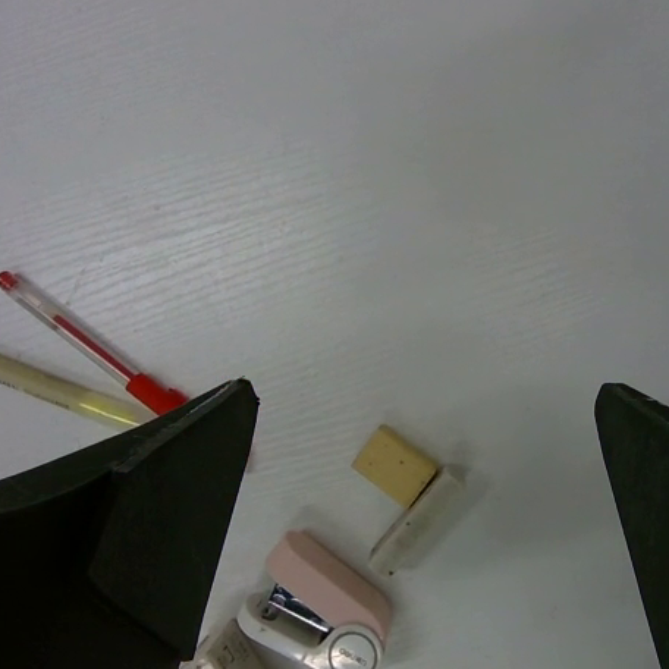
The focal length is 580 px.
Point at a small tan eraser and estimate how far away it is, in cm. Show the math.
Pixel: (389, 459)
Endpoints: (366, 444), (423, 488)
Span in the image = √((423 - 366)² + (488 - 444)²) = 72 px
Real span ≈ 3.1 cm
Distance = focal length × real span / span in the image = 580 × 3.1 / 72 = 25.0 cm
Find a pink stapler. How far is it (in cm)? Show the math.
Pixel: (324, 616)
Endpoints: (276, 585), (385, 642)
Span in the image = √((385 - 276)² + (642 - 585)²) = 123 px
Real span ≈ 5.2 cm
Distance = focal length × real span / span in the image = 580 × 5.2 / 123 = 24.5 cm
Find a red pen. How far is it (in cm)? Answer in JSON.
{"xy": [160, 398], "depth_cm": 26.3}
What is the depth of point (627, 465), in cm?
12.5
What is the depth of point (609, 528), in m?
0.26
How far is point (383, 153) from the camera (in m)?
0.27
